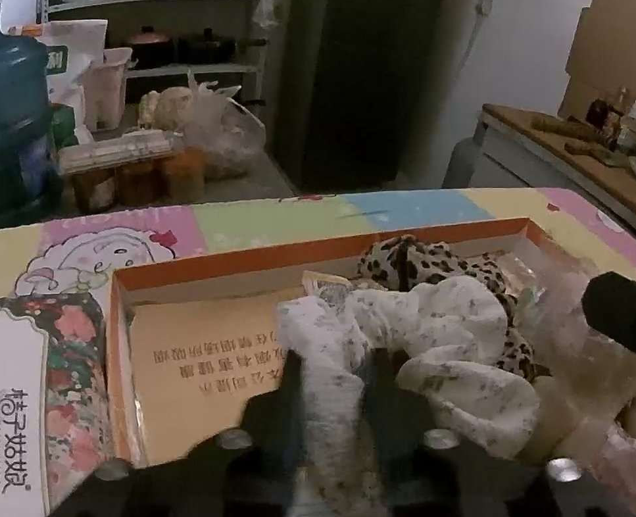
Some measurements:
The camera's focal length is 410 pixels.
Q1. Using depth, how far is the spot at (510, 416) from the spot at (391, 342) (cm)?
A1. Somewhere around 4.6 centimetres.

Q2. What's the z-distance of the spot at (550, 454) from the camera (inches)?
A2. 5.2 inches from the camera.

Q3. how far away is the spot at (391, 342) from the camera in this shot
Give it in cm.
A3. The depth is 12.6 centimetres.

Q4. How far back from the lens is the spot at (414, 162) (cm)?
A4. Maybe 220.2 centimetres.

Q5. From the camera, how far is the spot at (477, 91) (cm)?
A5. The spot at (477, 91) sits about 170.3 centimetres away.

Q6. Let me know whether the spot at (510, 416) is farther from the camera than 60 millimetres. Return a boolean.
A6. True

